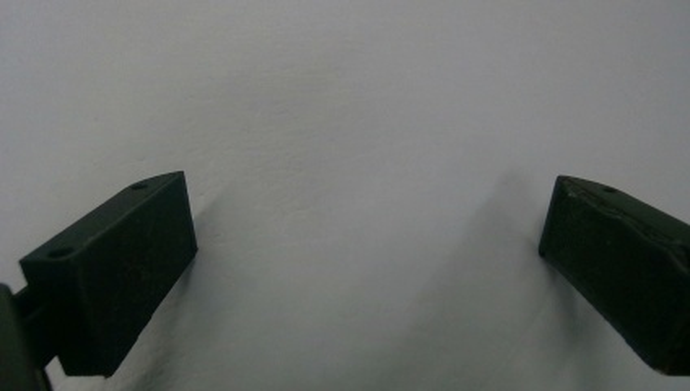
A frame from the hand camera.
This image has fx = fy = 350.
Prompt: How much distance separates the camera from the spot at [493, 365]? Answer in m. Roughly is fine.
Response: 0.09 m

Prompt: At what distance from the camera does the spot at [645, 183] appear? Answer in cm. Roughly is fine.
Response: 11 cm

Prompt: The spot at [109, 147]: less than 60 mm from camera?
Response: nope

